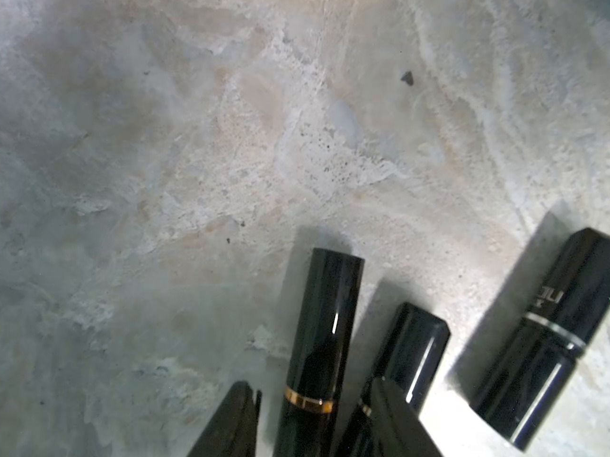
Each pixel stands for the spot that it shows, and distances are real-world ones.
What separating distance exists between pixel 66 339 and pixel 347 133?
0.139 meters

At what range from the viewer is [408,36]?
0.134 m

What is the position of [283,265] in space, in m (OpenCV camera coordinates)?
(-0.008, 0.014, 0.131)

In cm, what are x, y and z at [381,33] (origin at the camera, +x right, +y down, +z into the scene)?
(3.4, -7.9, 13.5)

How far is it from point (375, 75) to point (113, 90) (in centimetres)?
11.3

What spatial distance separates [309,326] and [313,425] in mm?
31

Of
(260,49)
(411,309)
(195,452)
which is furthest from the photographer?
(260,49)

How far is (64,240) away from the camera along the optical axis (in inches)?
5.32

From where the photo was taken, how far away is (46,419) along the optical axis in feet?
0.431

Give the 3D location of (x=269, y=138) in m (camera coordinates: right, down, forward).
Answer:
(-0.015, -0.036, 0.134)

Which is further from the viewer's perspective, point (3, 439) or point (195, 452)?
point (3, 439)

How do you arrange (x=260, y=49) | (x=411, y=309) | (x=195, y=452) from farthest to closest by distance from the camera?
(x=260, y=49) > (x=411, y=309) > (x=195, y=452)

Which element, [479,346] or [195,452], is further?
[479,346]

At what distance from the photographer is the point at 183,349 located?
0.131 meters

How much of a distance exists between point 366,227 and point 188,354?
8.6cm

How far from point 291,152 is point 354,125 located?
0.029m

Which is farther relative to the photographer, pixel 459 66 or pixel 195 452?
pixel 459 66

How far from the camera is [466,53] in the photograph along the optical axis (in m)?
0.133

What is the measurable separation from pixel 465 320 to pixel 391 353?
3.8 cm

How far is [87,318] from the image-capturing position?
0.133 metres

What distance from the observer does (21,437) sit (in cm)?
13.1

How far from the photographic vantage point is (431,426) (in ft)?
0.409

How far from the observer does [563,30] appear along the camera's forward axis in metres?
0.132
